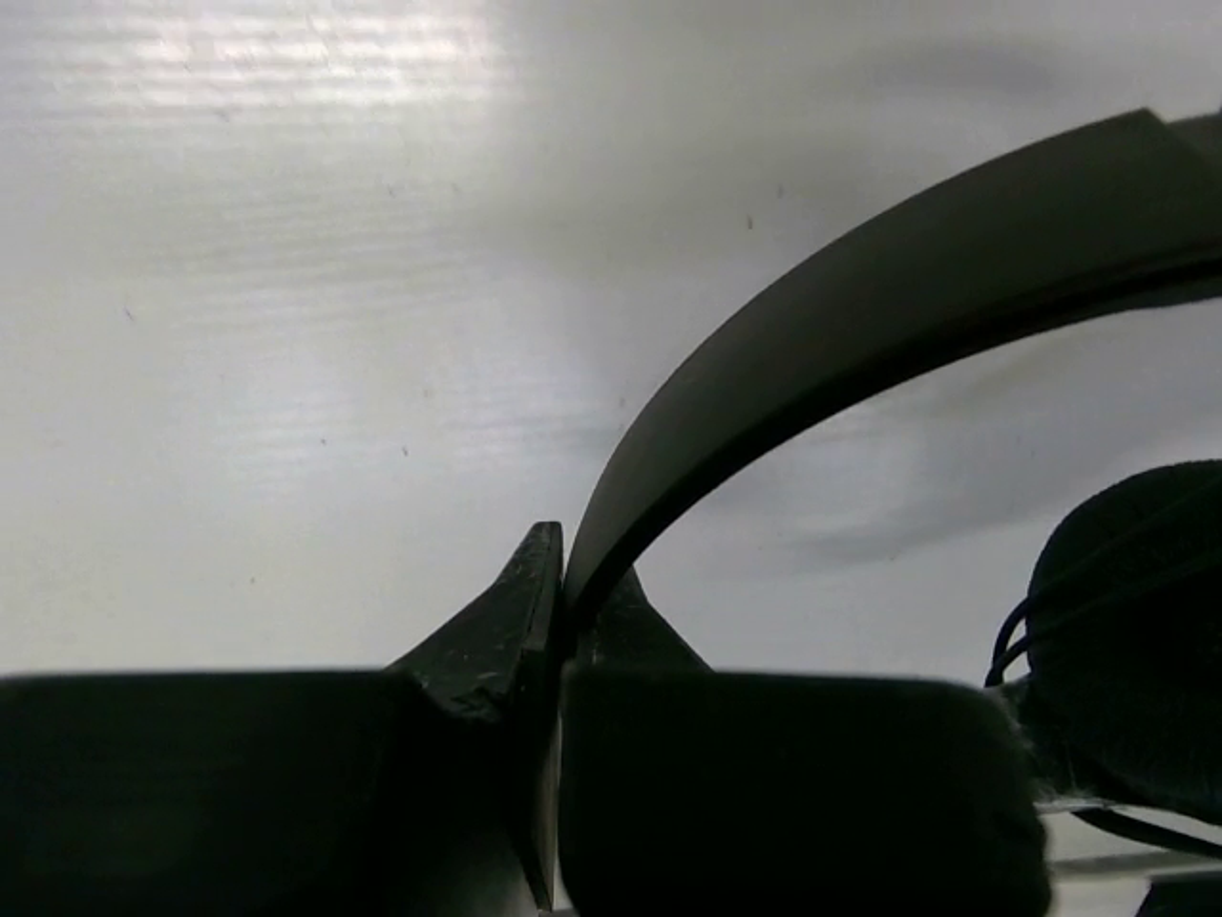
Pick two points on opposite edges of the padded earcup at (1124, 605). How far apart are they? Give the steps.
Actual size ≈ 6.2 cm
Endpoints: (1124, 482), (1124, 784)
Size in pixels = 784 − 482 = 302 px
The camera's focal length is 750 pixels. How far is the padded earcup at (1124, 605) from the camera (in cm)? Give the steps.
Depth = focal length × actual size ÷ size in pixels = 750 × 6.2 ÷ 302 = 15.4 cm
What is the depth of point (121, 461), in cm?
21.5
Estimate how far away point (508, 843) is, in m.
0.07
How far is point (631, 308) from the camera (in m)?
0.20
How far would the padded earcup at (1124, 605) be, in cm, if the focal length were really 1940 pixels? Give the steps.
Depth = focal length × actual size ÷ size in pixels = 1940 × 6.2 ÷ 302 = 39.8 cm
